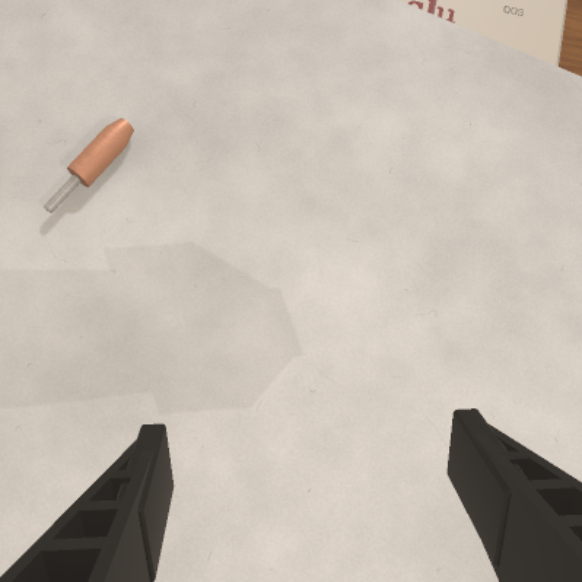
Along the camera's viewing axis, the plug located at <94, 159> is 21.3cm out.
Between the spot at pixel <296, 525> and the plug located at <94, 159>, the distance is 16.0cm.
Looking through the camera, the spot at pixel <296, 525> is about 19.1cm away.
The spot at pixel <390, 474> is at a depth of 19.9cm.
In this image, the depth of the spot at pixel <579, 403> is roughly 21.3cm.
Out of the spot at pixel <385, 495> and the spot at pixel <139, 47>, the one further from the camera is the spot at pixel <139, 47>.
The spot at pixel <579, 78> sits 25.5cm from the camera.
